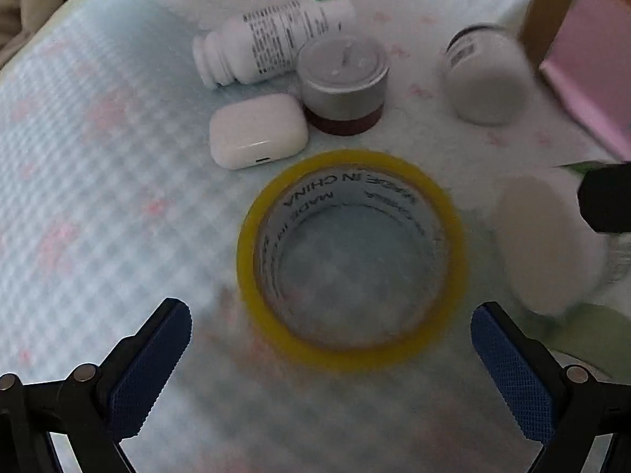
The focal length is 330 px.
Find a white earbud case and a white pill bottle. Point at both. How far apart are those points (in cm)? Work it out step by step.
White earbud case: pixel (257, 132), depth ≈ 18.0 cm
White pill bottle: pixel (273, 40), depth ≈ 18.1 cm
Gap in the image plane ≈ 5.9 cm
Depth gap = 18.1 − 18.0 = 0.1 cm
Total distance = √(gap in the image plane² + depth gap²) = √(5.9² + 0.1²) = 5.9 cm
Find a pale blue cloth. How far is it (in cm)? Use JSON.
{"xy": [62, 202], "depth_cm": 18.4}
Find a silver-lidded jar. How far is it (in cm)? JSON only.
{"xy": [346, 86], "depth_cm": 16.7}
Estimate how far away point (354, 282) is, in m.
0.160
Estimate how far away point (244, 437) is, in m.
0.131
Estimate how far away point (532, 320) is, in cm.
14.6
